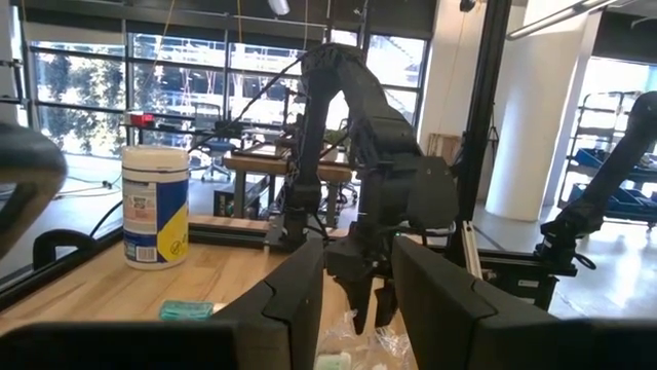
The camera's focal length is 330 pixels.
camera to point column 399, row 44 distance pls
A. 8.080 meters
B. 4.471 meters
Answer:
B
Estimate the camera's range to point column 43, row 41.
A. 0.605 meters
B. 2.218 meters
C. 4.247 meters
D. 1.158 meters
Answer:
C
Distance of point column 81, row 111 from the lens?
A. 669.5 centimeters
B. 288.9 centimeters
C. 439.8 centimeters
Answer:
C
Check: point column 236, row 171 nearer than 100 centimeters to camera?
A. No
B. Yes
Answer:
A
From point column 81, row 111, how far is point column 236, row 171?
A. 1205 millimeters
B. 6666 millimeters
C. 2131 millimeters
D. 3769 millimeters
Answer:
D
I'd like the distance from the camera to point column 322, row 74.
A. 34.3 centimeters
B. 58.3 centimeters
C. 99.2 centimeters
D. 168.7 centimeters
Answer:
B
